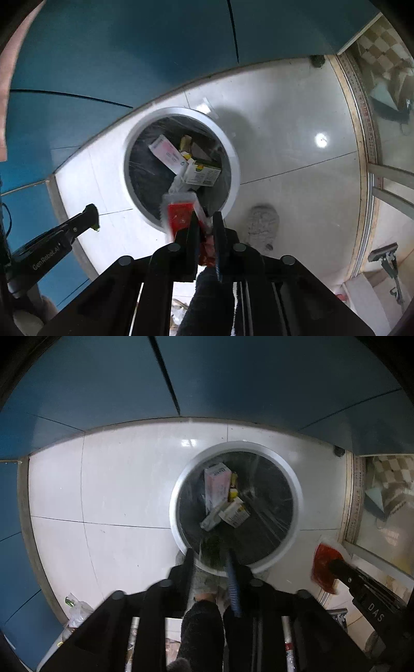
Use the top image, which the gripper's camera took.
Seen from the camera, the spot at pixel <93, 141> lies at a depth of 61.5 centimetres.
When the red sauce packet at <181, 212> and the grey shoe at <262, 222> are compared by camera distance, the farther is the grey shoe.
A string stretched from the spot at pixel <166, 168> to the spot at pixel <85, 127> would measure 32.7 centimetres.
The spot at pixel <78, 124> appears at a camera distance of 35.4 centimetres.
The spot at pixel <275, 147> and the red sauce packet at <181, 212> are 42.8 centimetres apart.
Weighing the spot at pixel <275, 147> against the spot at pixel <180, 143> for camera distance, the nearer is the spot at pixel <180, 143>.
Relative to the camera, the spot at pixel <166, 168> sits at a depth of 42.2 centimetres.
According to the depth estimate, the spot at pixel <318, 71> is 36.1 centimetres from the camera.
